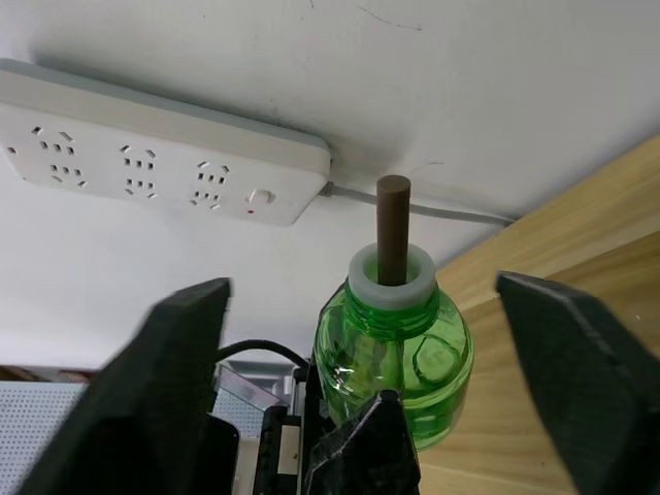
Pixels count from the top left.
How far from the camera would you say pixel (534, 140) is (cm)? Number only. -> 26.5
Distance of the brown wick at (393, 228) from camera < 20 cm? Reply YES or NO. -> YES.
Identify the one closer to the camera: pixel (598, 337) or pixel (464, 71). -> pixel (598, 337)
